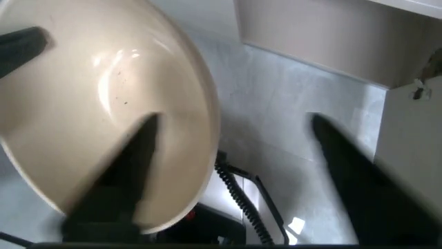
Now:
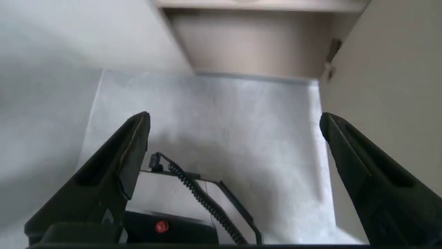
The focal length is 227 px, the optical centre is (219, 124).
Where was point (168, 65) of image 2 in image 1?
[216, 32]
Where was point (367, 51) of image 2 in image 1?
out of view
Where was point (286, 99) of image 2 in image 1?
[337, 93]
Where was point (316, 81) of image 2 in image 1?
[385, 88]
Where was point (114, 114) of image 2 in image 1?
hidden
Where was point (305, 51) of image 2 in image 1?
[385, 47]
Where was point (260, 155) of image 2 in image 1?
[292, 150]
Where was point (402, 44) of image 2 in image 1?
out of view
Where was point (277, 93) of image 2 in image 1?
[329, 84]
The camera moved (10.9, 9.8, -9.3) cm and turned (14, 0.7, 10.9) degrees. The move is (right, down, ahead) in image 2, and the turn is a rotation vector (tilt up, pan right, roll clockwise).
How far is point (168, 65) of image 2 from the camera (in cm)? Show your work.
Same point in image 1: (216, 32)
Lens distortion: small
Without the rotation = (216, 32) rotated by (-14, -0.7, -10.9) degrees = (202, 94)
Parallax in x = 202 - 168 = 34 px
Pixels from centre = 202 - 219 = -17 px
Depth = (focal length × move right - pixels from centre × move ahead) / parallax = (227 × 10.9 - (-17) × (-9.3)) / 34 = (2474.3 - 158.1) / 34 = 2316.2 / 34 = 68.1 cm
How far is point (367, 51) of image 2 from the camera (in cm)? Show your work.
Same point in image 1: out of view, so can't triangulate
Depth by eye ≈ 38.2 cm
